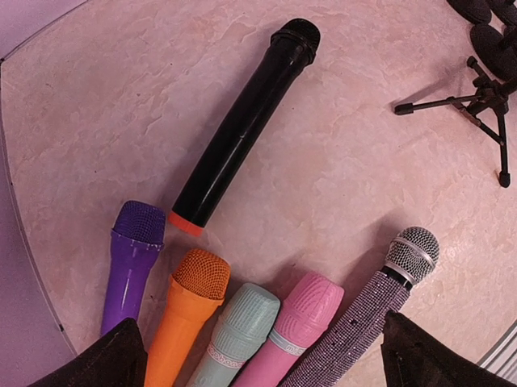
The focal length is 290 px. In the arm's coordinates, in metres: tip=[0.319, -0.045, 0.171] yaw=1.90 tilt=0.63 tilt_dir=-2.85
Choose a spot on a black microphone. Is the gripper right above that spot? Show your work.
Black microphone: at (292, 52)
Where the gripper would land: (256, 282)
Offset right in the image ≈ 0.037 m
Offset up in the image ≈ 0.209 m
Image right, in the arm's axes = (cos(yaw), sin(yaw)) = (cos(1.90), sin(1.90)) = (-0.323, 0.946)
Image up, in the arm's axes = (-sin(yaw), cos(yaw)) = (-0.946, -0.323)
Move = offset right × image right + offset up × image up = 0.037 × (-0.323, 0.946) + 0.209 × (-0.946, -0.323) = (-0.210, -0.033) m
New position = tip + move = (0.319, -0.045) + (-0.210, -0.033) = (0.109, -0.078) m
Length of the move = √((-0.210)² + (-0.033)²) = 0.213 m
Lined up (within 0.02 m)? 0.213 ≥ 0.02, so no
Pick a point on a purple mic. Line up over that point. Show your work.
Purple mic: at (139, 229)
Where the gripper would land: (256, 282)
Offset right in the image ≈ -0.095 m
Offset up in the image ≈ 0.045 m
Image right, in the arm's axes = (cos(yaw), sin(yaw)) = (cos(1.90), sin(1.90)) = (-0.323, 0.946)
Image up, in the arm's axes = (-sin(yaw), cos(yaw)) = (-0.946, -0.323)
Move = offset right × image right + offset up × image up = -0.095 × (-0.323, 0.946) + 0.045 × (-0.946, -0.323) = (-0.012, -0.104) m
New position = tip + move = (0.319, -0.045) + (-0.012, -0.104) = (0.307, -0.149) m
Length of the move = √((-0.012)² + (-0.104)²) = 0.105 m
Lined up already (within 0.02 m)? 0.105 ≥ 0.02, so no
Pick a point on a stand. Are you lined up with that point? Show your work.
Stand: at (490, 96)
Where the gripper would land: (256, 282)
Offset right in the image ≈ 0.266 m
Offset up in the image ≈ 0.178 m
Image right, in the arm's axes = (cos(yaw), sin(yaw)) = (cos(1.90), sin(1.90)) = (-0.323, 0.946)
Image up, in the arm's axes = (-sin(yaw), cos(yaw)) = (-0.946, -0.323)
Move = offset right × image right + offset up × image up = 0.266 × (-0.323, 0.946) + 0.178 × (-0.946, -0.323) = (-0.254, 0.194) m
New position = tip + move = (0.319, -0.045) + (-0.254, 0.194) = (0.065, 0.149) m
Length of the move = √((-0.254)² + 0.194²) = 0.320 m
Lined up (within 0.02 m)? 0.320 ≥ 0.02, so no
